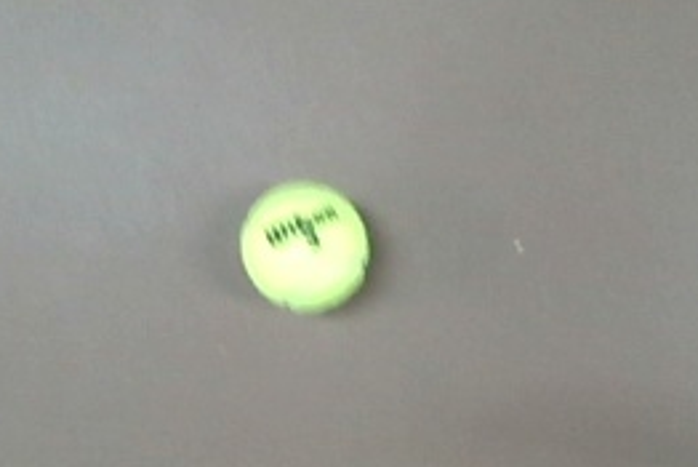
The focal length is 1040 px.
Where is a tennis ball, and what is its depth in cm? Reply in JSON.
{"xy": [305, 236], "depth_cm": 54.3}
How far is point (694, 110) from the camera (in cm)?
60.2
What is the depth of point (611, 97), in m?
0.601
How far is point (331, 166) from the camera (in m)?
0.602
